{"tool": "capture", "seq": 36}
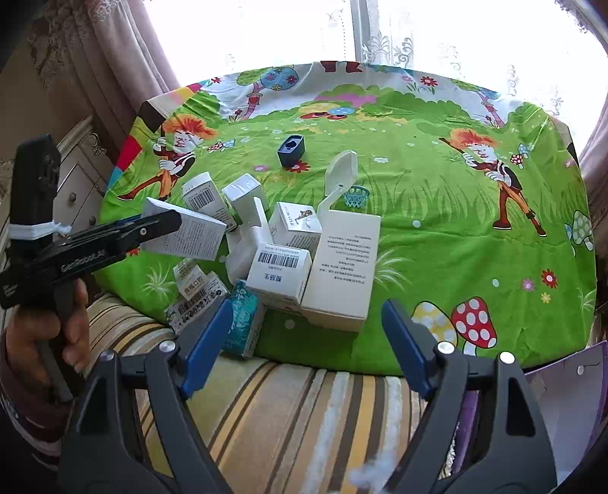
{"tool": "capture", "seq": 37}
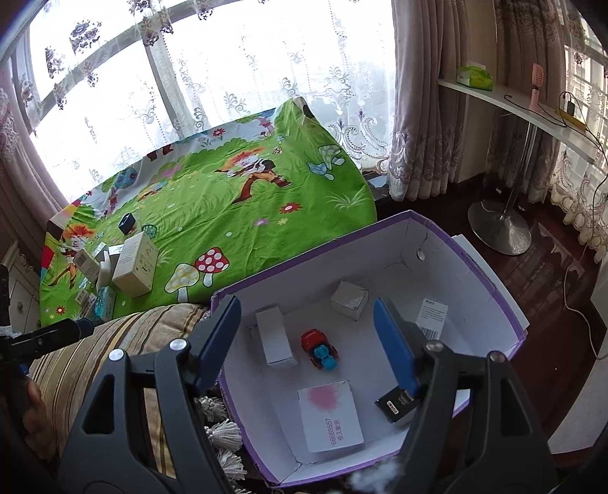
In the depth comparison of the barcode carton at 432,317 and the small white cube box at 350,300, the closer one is the barcode carton.
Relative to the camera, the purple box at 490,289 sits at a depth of 21 cm.
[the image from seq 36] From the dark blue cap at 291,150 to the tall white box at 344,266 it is 22 cm.
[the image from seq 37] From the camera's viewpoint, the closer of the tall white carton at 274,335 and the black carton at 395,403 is the black carton.
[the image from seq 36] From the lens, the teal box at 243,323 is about 19 cm away.
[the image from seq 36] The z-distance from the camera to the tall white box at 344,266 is 18 cm.
